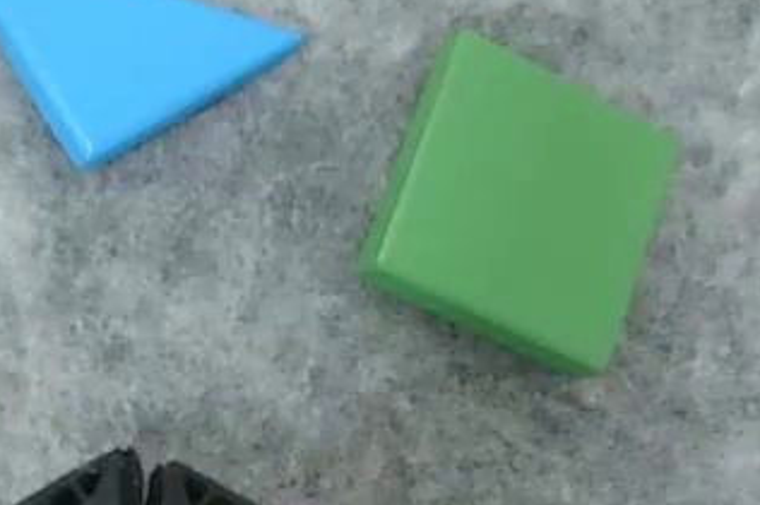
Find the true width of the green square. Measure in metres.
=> 0.036
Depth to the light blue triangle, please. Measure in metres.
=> 0.135
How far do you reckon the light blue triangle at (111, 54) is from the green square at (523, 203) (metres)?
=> 0.057
